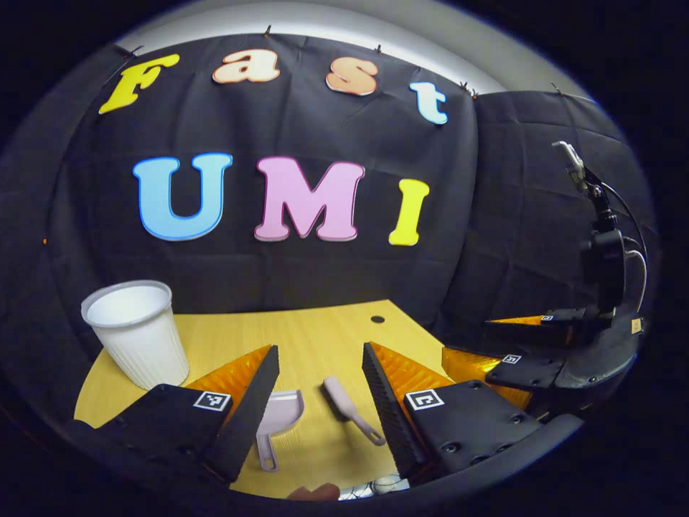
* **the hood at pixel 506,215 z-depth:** not in the image
* **yellow wooden desktop position in the image:** 318,334
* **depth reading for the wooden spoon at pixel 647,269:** no wooden spoon in view
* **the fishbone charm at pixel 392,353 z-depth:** not in this picture
